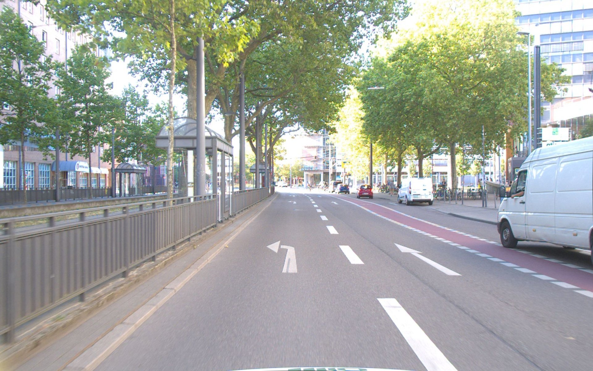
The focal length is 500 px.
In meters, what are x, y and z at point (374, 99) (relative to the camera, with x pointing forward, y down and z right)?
(48.88, -7.73, 7.17)

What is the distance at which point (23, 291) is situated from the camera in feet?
13.5

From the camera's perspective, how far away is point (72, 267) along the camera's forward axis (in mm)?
5063

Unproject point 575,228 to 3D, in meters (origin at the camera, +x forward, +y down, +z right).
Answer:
(10.22, 0.90, 5.61)

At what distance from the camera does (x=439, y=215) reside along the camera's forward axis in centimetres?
2693

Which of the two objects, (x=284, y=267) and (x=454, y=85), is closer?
(x=284, y=267)

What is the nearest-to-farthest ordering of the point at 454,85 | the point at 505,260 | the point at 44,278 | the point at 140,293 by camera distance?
1. the point at 44,278
2. the point at 140,293
3. the point at 505,260
4. the point at 454,85

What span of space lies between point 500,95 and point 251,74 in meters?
19.7

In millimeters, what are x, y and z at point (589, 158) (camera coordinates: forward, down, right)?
(9945, -451, 5740)

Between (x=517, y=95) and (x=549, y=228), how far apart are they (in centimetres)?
3318

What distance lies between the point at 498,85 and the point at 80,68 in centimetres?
3473

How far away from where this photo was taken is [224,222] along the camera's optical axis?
16.3 m

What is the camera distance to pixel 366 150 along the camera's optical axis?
79.7 meters

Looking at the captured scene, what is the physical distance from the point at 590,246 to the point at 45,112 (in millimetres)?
30713

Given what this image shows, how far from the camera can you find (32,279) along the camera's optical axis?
432cm

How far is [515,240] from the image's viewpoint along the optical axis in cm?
1288

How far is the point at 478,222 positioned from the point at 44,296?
20268 mm

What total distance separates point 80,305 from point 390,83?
3861 centimetres

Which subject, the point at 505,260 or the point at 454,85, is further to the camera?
the point at 454,85

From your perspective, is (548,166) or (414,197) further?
(414,197)

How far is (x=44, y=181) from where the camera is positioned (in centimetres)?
5953

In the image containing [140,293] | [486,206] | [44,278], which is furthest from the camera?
[486,206]

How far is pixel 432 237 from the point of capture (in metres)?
15.3
